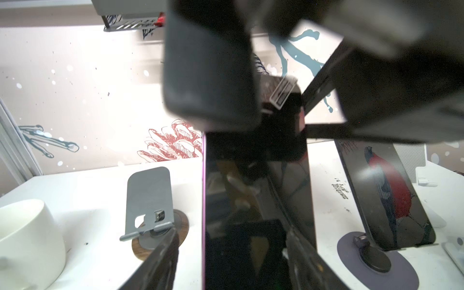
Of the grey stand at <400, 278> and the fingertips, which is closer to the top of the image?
The fingertips are closer to the top edge than the grey stand at <400, 278>.
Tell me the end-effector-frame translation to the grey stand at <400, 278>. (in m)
Should be 0.215m right, 0.150m down and 0.047m forward.
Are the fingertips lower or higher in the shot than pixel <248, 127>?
In the shot, the fingertips appear lower than pixel <248, 127>.
